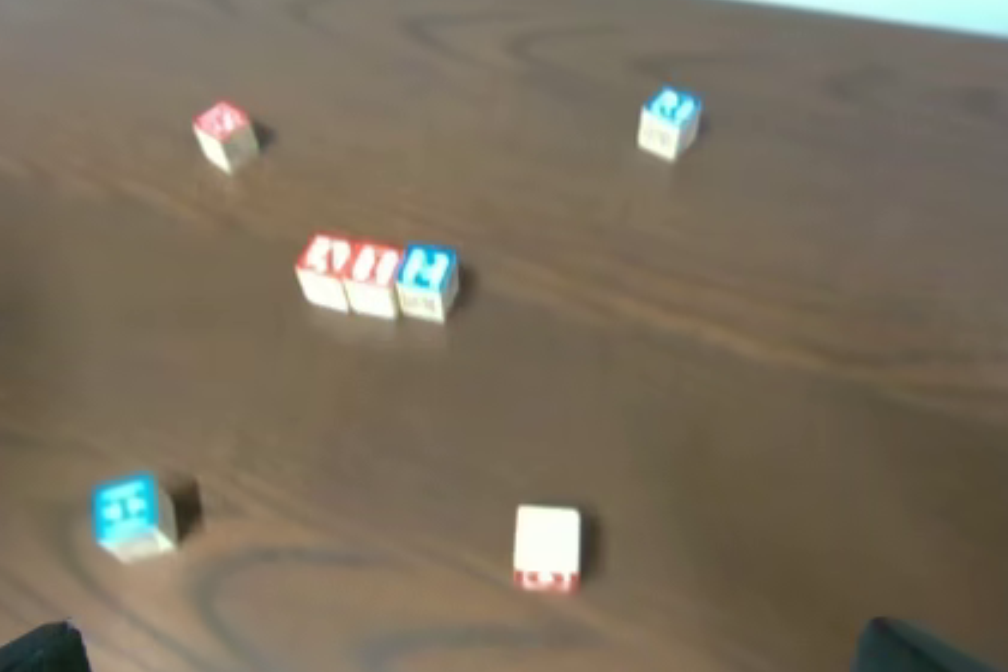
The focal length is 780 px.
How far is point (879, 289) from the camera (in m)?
0.462
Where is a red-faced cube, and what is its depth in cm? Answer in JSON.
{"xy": [222, 126], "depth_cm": 54.0}
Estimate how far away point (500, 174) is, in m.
0.538
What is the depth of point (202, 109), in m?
0.602
